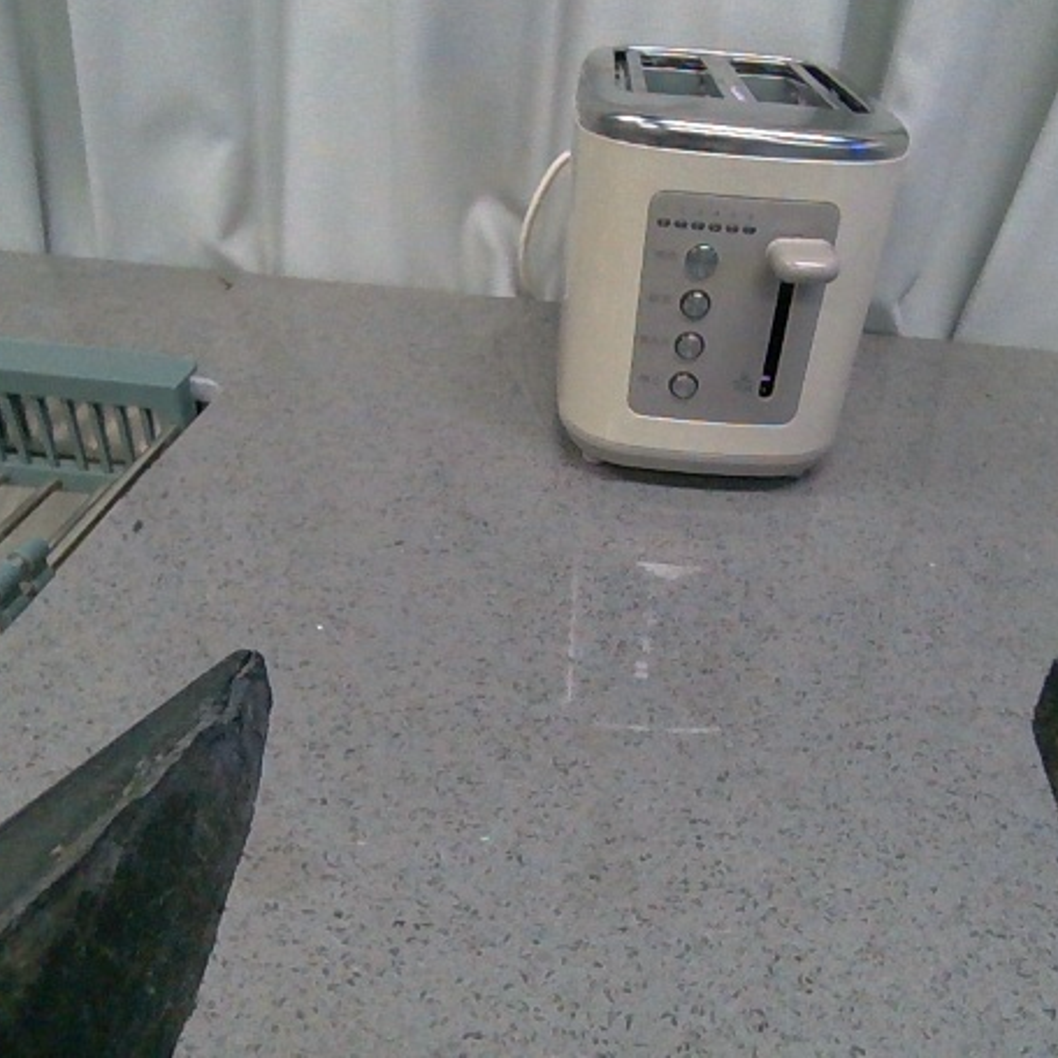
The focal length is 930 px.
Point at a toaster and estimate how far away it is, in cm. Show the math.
Pixel: (736, 175)
Opposite edges: (567, 251), (873, 274)
Apparent span = √((873 - 567)² + (274 - 251)²) = 307 px
Actual span ≈ 14.3 cm
Depth = focal length × actual span / apparent span = 930 × 14.3 / 307 = 43.3 cm
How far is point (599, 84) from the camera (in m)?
0.436
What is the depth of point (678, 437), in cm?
46.8
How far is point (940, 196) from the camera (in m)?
0.637
